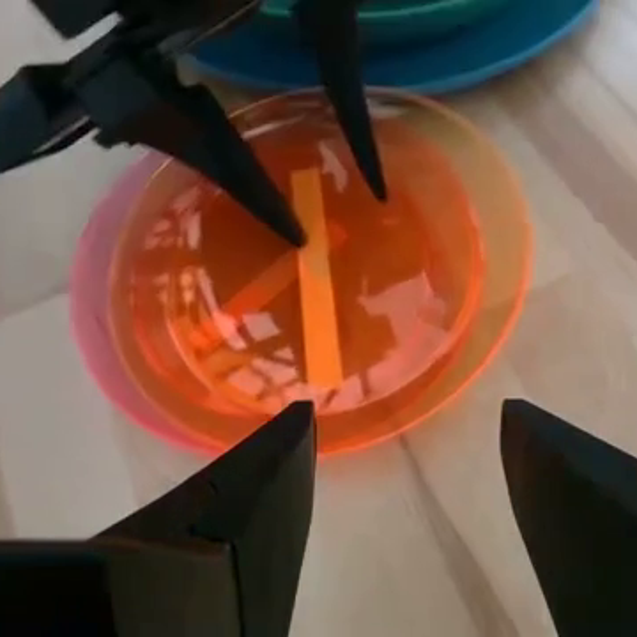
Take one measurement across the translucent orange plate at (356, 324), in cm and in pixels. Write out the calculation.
Real span ≈ 18.0 cm
Edges: (76, 272), (526, 272)
Span in the image = 526 − 76 = 450 px
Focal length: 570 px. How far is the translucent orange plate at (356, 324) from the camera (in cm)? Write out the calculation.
Depth = focal length × real span / span in the image = 570 × 18.0 / 450 = 22.8 cm
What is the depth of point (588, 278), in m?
0.222
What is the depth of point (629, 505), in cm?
6.7
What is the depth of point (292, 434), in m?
0.087
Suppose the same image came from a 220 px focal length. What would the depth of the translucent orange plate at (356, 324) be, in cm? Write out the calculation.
Depth = focal length × real span / span in the image = 220 × 18.0 / 450 = 8.8 cm
